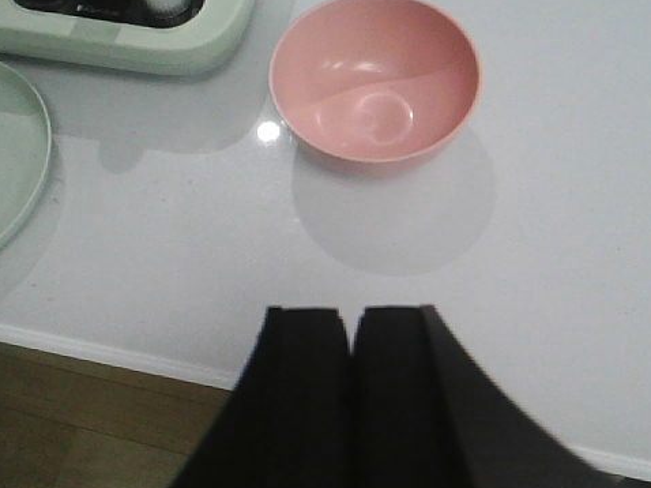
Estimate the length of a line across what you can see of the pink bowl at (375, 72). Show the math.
True span ≈ 13.2 cm
Edges: (270, 77), (480, 77)
Span in pixels = 480 - 270 = 210 px
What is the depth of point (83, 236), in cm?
43.5
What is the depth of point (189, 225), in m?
0.44
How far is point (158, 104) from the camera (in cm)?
48.3
